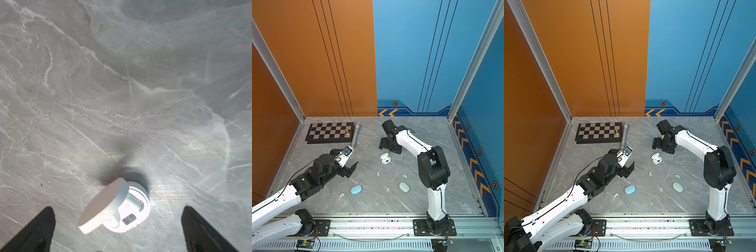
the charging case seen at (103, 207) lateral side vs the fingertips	Left
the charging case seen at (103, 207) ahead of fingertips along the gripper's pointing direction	2 cm
